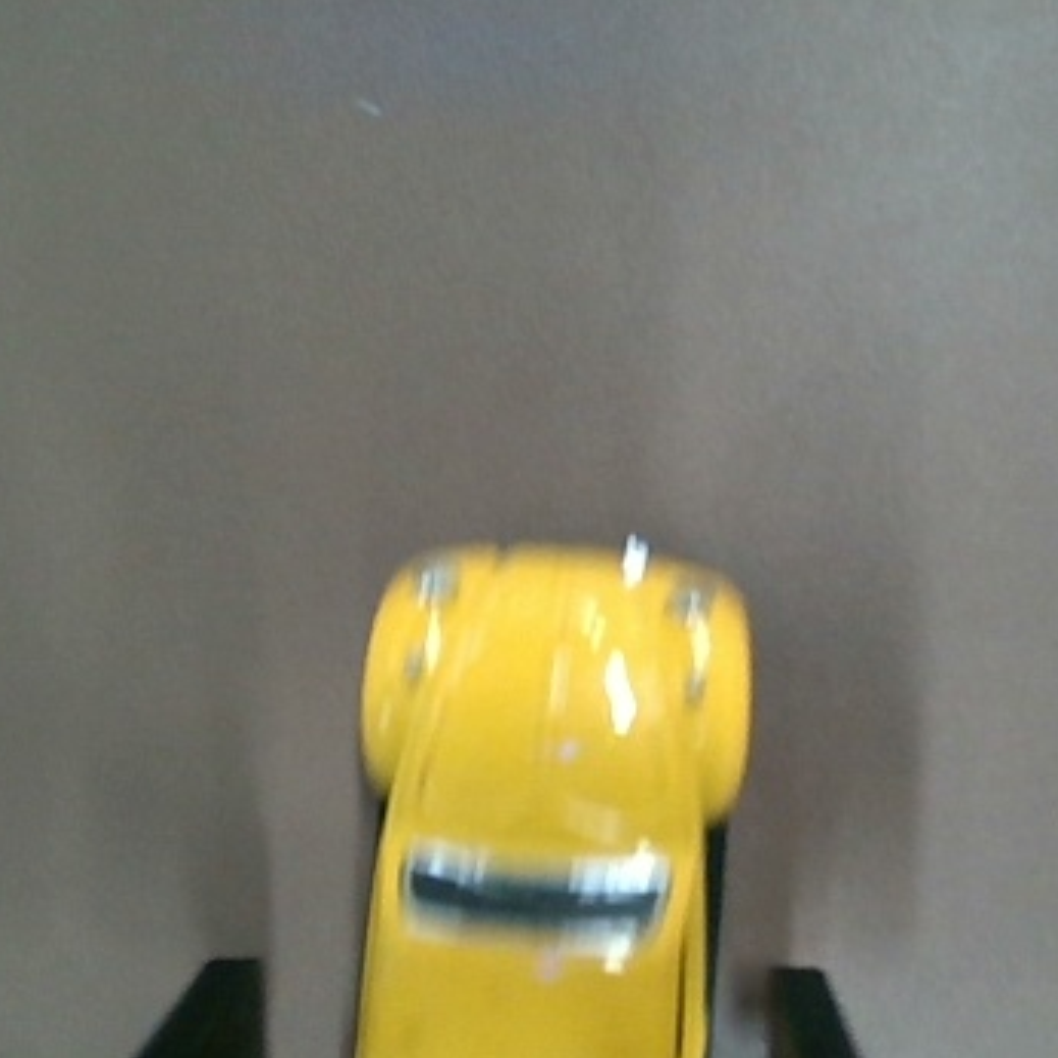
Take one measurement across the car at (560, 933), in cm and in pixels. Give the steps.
True size ≈ 3.9 cm
Edge pixels: (367, 924), (712, 941)
Size in pixels = √((712 - 367)² + (941 - 924)²) = 345 px
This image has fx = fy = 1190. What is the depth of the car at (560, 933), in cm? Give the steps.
Distance from the camera = focal length · true size / size in pixels = 1190 · 3.9 / 345 = 13.5 cm
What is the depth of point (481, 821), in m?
0.130
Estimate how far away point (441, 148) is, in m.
0.159
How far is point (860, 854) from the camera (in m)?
0.162
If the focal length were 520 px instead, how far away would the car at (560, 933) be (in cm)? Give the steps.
Distance from the camera = focal length · true size / size in pixels = 520 · 3.9 / 345 = 5.9 cm
